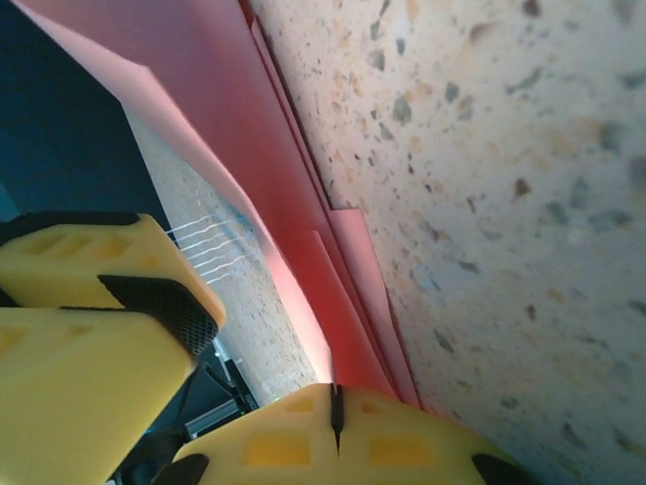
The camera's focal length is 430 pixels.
Question: The spot at (124, 38) nearer to the lens than the spot at (242, 306)?
(1) Yes
(2) No
Answer: (1) Yes

Question: What's the distance from my viewpoint to the spot at (203, 330)?
(1) 93mm
(2) 204mm
Answer: (1) 93mm

Question: Which of the spot at (26, 115) and the spot at (353, 318) is at the front, depth-wise?
(1) the spot at (353, 318)
(2) the spot at (26, 115)
Answer: (1) the spot at (353, 318)

Question: If you stretched a string from the spot at (26, 115) straight to the spot at (353, 318), how long would it be?
(1) 1240mm
(2) 608mm
Answer: (2) 608mm

